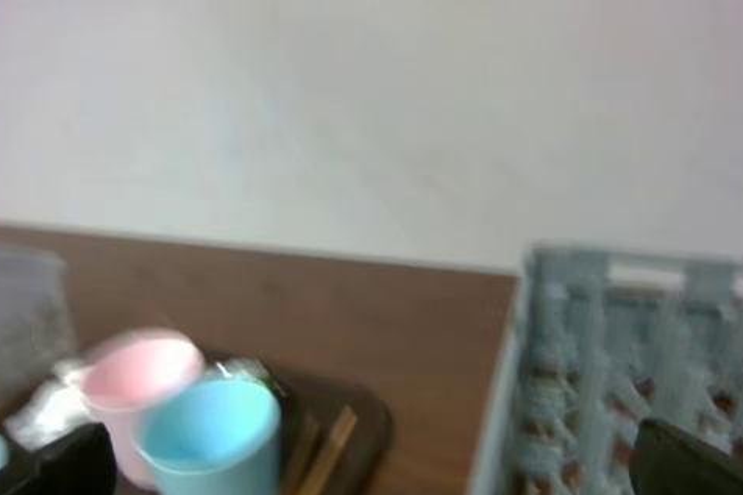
**Give the horizontal offset in the image from the fingertips to the brown tray near 325,395. (Unit: inches) Use signs: + is right.**
-1.7

